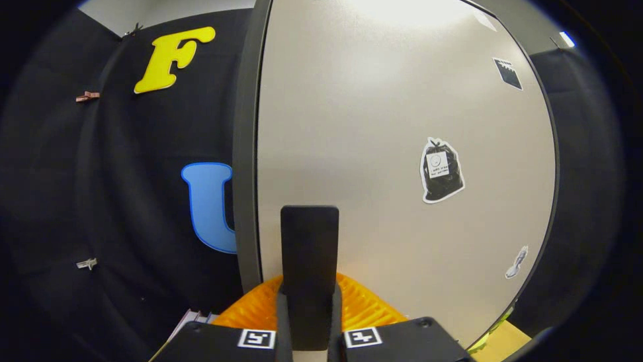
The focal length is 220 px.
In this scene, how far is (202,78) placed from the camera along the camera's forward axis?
52.4cm

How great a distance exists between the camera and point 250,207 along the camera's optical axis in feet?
0.44

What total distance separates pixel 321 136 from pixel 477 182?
0.444ft

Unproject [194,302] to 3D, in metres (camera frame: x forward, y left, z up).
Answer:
(0.523, 0.417, -0.466)

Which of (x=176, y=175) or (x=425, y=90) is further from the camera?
(x=176, y=175)

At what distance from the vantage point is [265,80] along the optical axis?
0.13 metres

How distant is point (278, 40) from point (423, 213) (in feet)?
0.61

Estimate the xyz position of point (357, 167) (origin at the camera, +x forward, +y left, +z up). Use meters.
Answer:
(0.139, -0.023, 0.010)

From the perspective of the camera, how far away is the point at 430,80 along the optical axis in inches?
5.52

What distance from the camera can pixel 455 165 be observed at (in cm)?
14.4

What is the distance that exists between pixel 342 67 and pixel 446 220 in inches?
5.95

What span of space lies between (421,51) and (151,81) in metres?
0.78

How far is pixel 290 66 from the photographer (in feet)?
0.43

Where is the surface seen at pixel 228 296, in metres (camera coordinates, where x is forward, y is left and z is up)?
(0.545, 0.288, -0.420)

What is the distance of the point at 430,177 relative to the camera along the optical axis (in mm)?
143

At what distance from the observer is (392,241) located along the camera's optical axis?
0.470 ft

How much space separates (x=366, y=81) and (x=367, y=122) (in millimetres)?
36

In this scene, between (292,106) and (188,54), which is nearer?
(292,106)

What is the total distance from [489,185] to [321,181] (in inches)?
5.80

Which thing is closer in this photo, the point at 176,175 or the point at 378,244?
the point at 378,244

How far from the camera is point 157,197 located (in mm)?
501
